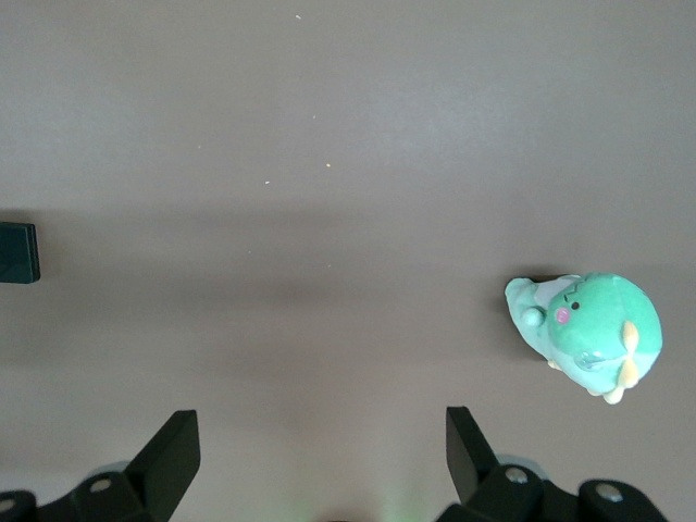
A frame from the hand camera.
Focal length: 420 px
**How far is the plush from where the fingertips are, in centimeters? Return JSON.**
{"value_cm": 34.6}

